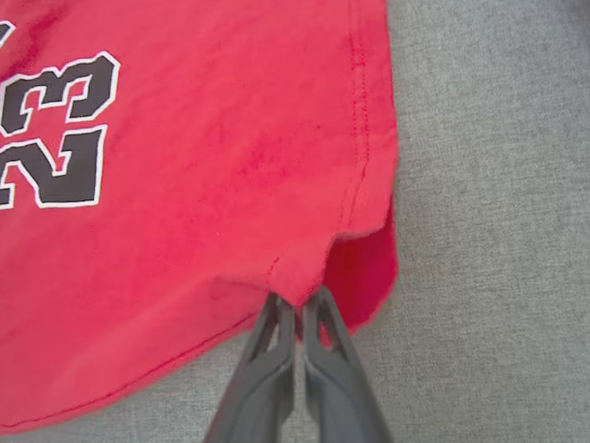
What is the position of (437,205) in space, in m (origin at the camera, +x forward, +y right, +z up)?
(0.163, 0.055, 0.006)

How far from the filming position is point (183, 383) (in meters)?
0.17

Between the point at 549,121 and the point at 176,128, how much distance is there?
0.16 meters

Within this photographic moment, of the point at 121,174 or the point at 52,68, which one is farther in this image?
the point at 52,68

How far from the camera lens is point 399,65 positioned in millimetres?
185

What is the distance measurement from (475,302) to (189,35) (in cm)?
18.8

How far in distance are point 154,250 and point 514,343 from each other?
5.97 inches

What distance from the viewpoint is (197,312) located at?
17.5 centimetres

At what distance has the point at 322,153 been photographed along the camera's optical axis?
18.0 centimetres

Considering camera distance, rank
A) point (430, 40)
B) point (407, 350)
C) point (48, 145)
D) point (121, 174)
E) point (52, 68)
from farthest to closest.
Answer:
1. point (52, 68)
2. point (48, 145)
3. point (121, 174)
4. point (430, 40)
5. point (407, 350)

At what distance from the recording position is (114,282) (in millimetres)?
195

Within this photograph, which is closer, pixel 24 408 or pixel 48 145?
pixel 24 408

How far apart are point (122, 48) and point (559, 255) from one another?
0.23 meters

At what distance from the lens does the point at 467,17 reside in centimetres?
18.4

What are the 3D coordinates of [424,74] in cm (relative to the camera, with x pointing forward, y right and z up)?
(18.0, 5.5, 6.2)

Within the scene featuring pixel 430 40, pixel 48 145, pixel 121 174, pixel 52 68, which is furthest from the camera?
pixel 52 68

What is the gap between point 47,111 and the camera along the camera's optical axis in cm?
23.6

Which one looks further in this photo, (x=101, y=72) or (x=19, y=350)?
(x=101, y=72)

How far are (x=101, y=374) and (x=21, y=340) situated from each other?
5.1 cm

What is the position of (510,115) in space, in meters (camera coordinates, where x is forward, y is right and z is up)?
(0.164, 0.084, 0.041)

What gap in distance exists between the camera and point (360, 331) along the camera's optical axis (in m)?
0.16

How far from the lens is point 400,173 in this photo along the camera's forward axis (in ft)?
0.56

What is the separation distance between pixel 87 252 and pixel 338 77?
140mm
